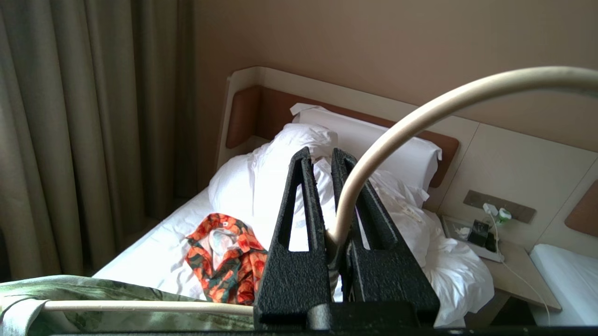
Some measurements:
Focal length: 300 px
the crumpled orange-and-dark-green floral garment seen at (x=229, y=261) camera distance	0.93 m
the spot at pixel (x=224, y=116) camera distance	1.49 m
the spot at pixel (x=95, y=88) camera distance	1.43 m
the spot at pixel (x=433, y=39) camera distance	1.44 m
the spot at pixel (x=508, y=155) camera distance	1.53 m
